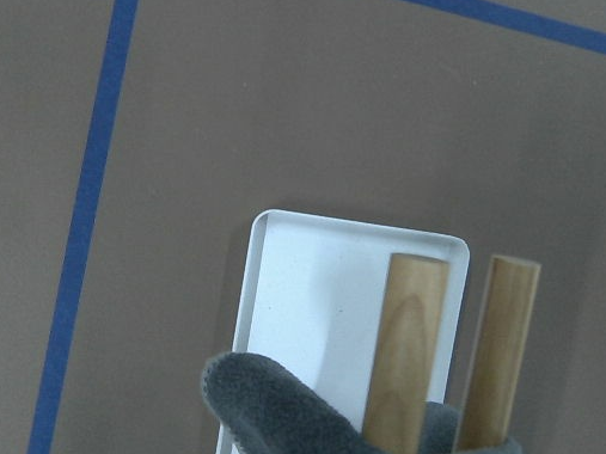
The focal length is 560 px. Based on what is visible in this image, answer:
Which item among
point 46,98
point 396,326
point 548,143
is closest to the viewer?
point 396,326

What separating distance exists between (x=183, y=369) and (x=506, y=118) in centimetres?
19.8

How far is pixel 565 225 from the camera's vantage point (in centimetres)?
28.3

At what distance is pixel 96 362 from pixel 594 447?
259 millimetres

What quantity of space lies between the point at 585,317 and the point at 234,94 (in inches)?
8.26

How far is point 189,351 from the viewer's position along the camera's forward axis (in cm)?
26.4

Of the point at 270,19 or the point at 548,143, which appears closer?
the point at 270,19

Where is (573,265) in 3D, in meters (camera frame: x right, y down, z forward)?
(0.138, 0.020, 0.285)

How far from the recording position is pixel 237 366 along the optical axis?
165 millimetres

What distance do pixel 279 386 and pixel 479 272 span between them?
159 mm

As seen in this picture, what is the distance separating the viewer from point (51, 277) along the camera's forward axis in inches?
9.94

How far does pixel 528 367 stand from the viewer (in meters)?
0.287

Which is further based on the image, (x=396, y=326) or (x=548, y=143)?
(x=548, y=143)

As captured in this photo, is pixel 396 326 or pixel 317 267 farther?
pixel 317 267

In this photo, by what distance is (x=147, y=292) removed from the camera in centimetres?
25.9

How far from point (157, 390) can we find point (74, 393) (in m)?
0.037

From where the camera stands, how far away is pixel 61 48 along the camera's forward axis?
0.244 metres

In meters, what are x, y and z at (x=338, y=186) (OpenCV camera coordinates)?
(0.017, -0.019, 0.266)

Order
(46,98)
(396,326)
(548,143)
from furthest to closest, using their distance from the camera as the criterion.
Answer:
(548,143)
(46,98)
(396,326)

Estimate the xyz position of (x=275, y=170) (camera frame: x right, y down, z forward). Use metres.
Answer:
(-0.013, -0.027, 0.261)

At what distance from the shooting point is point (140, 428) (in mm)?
264

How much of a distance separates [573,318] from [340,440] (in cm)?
20.0

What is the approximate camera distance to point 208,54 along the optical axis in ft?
0.827
